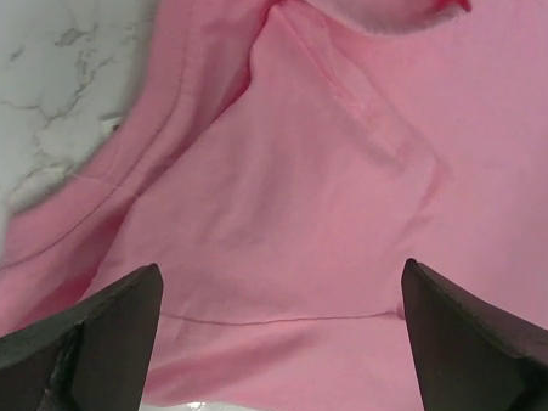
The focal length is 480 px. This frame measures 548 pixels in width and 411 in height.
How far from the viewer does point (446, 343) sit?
4.22 inches

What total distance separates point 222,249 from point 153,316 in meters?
0.113

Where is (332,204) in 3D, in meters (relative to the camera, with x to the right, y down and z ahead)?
(0.035, 0.000, 0.286)

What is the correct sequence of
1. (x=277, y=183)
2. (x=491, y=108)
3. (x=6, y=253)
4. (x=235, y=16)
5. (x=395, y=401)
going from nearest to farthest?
(x=6, y=253)
(x=235, y=16)
(x=277, y=183)
(x=491, y=108)
(x=395, y=401)

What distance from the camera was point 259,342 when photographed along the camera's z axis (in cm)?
26.9

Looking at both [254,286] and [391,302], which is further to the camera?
[391,302]

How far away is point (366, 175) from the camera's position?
0.967 feet

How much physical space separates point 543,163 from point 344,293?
0.741 feet

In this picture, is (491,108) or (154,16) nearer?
(154,16)

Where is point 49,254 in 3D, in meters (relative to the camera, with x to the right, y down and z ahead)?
(-0.097, 0.021, 0.206)

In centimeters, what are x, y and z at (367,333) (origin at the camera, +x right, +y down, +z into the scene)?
(6.4, 8.8, 32.5)

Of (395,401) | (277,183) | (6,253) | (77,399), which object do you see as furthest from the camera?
(395,401)

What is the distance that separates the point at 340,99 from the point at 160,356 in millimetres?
169

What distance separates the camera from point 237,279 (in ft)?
0.841

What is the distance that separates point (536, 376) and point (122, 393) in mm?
89

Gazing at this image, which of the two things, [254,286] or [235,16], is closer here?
[235,16]

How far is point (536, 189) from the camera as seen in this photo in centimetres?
39.9

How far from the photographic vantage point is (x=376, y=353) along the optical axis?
33.9cm

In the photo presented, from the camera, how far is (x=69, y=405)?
0.086 m

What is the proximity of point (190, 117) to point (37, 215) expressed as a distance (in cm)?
7.9

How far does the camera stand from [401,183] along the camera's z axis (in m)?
0.312

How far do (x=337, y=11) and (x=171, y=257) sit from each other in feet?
0.464

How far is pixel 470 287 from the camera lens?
1.258 ft
